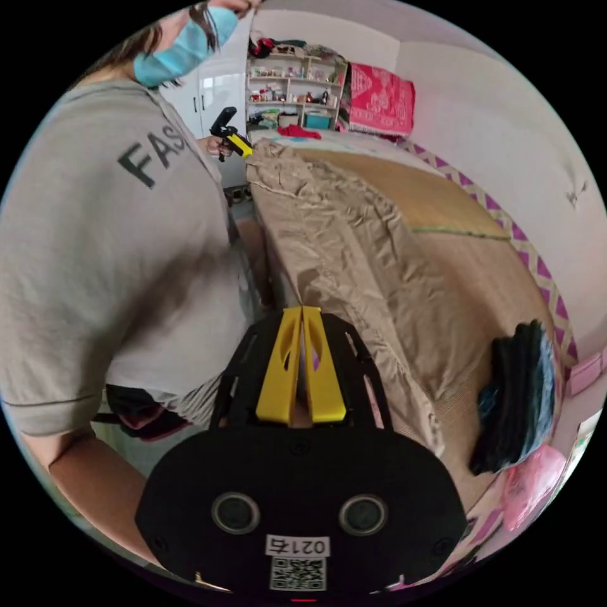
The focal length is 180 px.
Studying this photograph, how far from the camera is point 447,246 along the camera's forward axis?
2.293 feet

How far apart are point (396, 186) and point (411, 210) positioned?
31.9 cm

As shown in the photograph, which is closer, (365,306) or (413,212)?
(365,306)

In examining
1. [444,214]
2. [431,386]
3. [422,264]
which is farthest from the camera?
[444,214]

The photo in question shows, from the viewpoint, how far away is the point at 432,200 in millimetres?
958

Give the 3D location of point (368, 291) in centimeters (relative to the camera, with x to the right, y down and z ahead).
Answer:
(19.1, -5.4, 52.0)

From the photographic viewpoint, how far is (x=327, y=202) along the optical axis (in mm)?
693

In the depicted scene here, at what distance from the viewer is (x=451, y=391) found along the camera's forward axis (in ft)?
1.290

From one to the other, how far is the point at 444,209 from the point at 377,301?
1115 mm

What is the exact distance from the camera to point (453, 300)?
538 mm

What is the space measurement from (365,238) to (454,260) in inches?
19.45

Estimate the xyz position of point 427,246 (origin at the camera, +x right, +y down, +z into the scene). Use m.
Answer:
(0.541, -0.280, 0.659)

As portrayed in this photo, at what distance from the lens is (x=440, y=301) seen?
528 millimetres

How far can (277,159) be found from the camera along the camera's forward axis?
933mm

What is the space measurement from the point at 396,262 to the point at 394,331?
0.270m

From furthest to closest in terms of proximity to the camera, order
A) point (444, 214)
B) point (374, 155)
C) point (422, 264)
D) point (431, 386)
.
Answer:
point (374, 155), point (444, 214), point (422, 264), point (431, 386)

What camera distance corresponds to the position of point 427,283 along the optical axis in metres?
0.557

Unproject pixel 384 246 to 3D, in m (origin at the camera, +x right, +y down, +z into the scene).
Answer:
(0.295, -0.232, 0.607)

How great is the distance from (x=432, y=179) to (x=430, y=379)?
6.770 feet

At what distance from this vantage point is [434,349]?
44.6 centimetres

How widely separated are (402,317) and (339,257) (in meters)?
0.272

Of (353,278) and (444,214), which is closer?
(353,278)

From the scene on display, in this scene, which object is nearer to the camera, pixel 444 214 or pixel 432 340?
pixel 432 340
